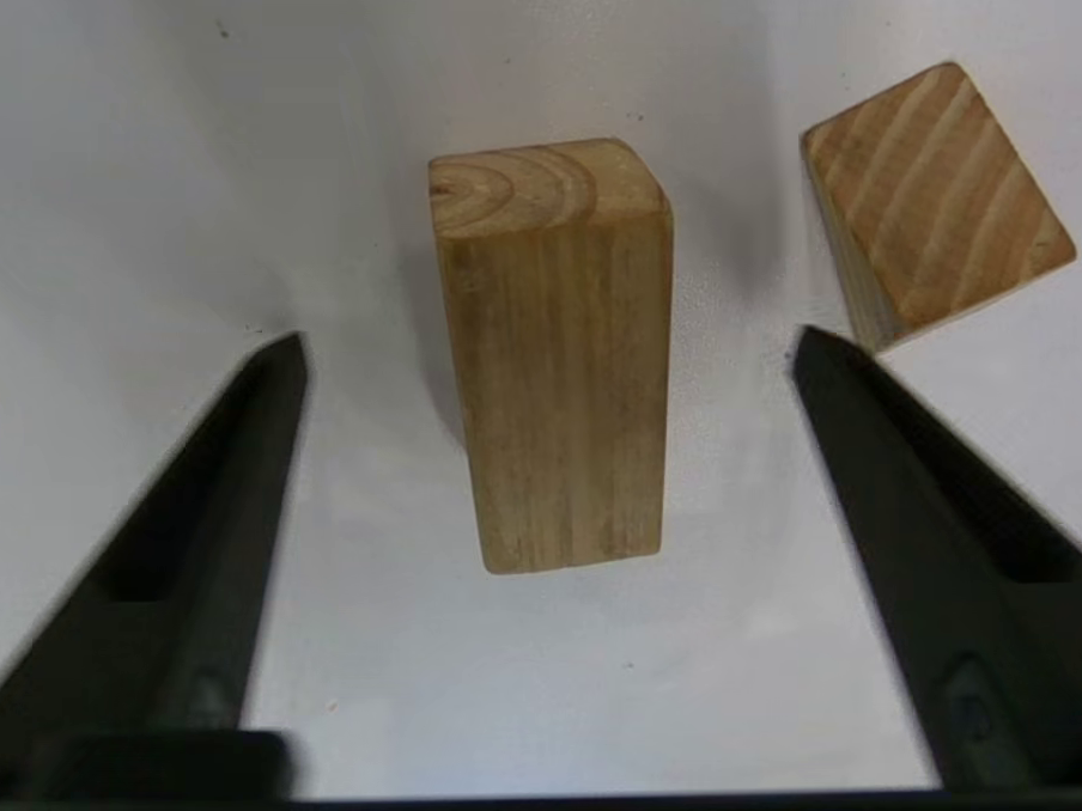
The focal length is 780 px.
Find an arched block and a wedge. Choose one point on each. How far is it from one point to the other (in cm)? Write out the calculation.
Arched block: pixel (552, 404), depth ≈ 10.3 cm
Wedge: pixel (935, 202), depth ≈ 11.2 cm
Offset across the image ≈ 6.4 cm
Depth offset = 11.2 − 10.3 = 0.9 cm
Distance = √(offset across the image² + depth offset²) = √(6.4² + 0.9²) = 6.5 cm
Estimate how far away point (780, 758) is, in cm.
22.9
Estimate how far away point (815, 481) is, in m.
0.163
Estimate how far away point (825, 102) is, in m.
0.116
